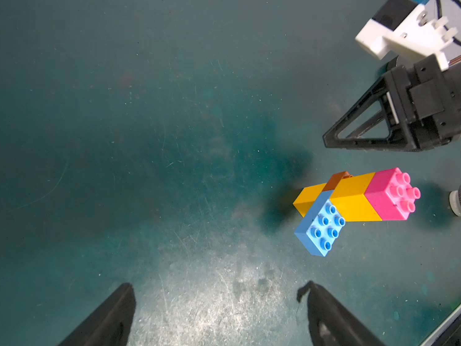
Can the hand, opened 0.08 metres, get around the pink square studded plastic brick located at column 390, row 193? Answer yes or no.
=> Yes
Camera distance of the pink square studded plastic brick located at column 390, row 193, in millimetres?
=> 175
